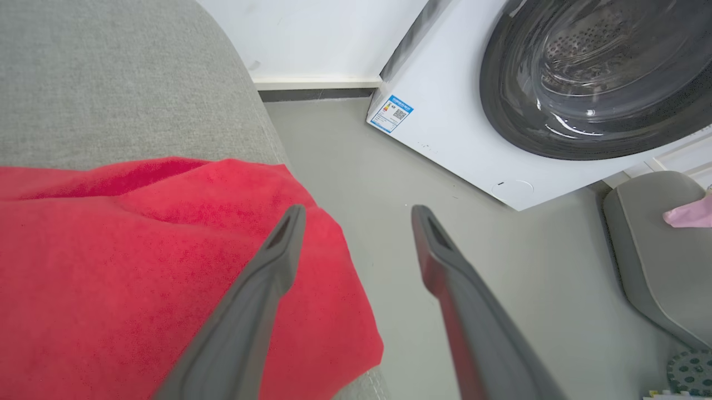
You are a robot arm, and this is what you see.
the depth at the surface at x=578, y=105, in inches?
21.5 inches

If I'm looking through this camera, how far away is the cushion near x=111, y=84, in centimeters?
16.7 centimeters

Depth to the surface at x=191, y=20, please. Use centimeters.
23.8 centimeters

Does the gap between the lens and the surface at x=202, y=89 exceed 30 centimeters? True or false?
False

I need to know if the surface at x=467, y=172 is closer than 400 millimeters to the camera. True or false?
False

